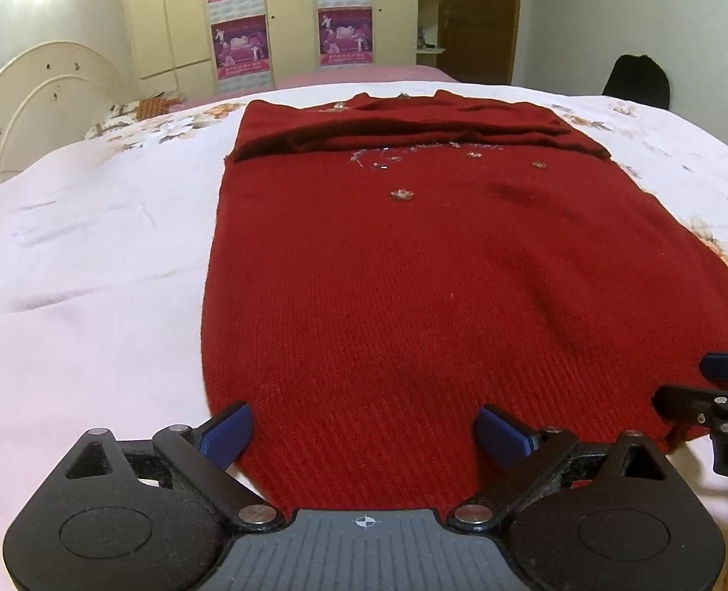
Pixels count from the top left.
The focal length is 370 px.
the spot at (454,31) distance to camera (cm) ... 258.7
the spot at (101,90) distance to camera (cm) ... 138.4
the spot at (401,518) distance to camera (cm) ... 5.9
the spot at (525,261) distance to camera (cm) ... 20.8
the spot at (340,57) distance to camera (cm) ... 228.5
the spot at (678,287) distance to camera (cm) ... 19.4
